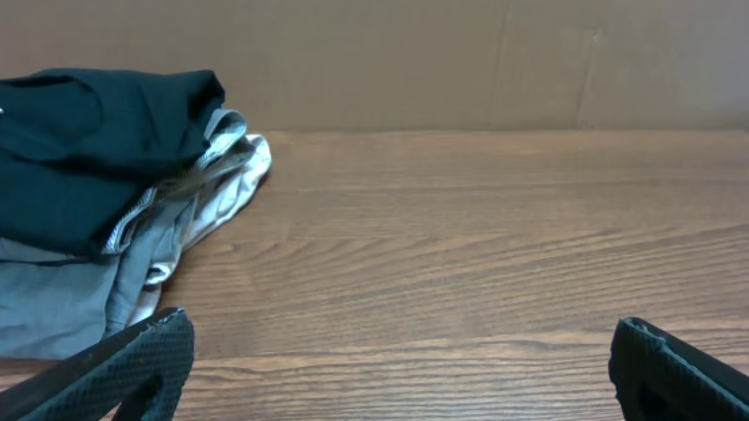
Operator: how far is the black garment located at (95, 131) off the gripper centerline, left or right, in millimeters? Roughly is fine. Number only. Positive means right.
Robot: -203
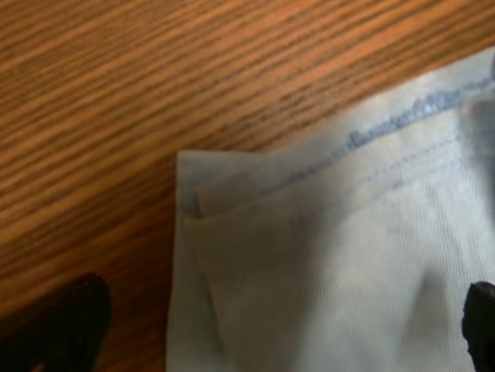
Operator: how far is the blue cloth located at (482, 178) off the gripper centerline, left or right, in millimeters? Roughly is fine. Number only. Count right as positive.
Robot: 61
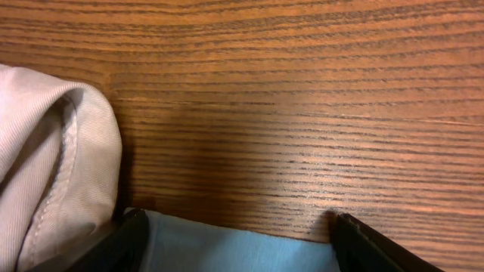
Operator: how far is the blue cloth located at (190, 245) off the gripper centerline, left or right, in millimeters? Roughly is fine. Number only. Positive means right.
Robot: -20
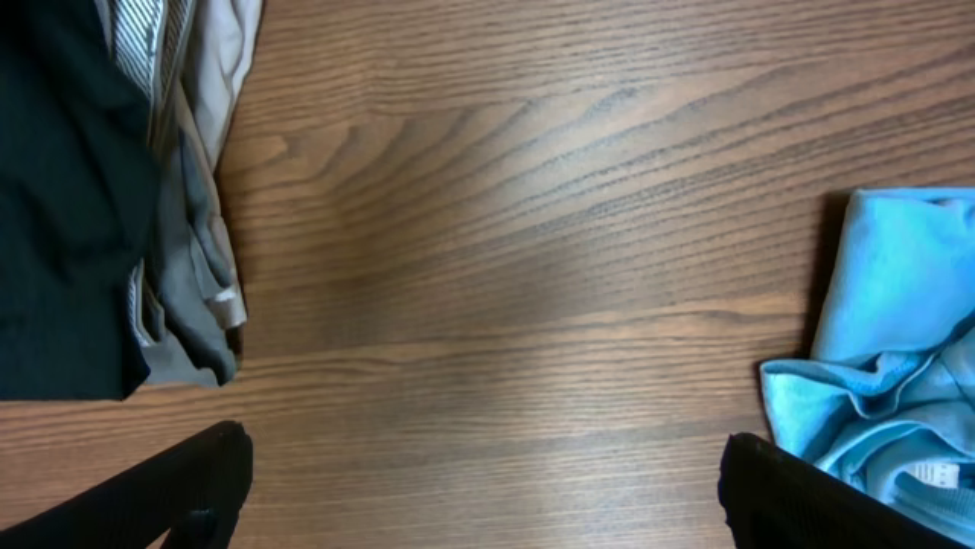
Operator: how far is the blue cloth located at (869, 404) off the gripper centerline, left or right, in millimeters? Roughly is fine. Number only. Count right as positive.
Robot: 200
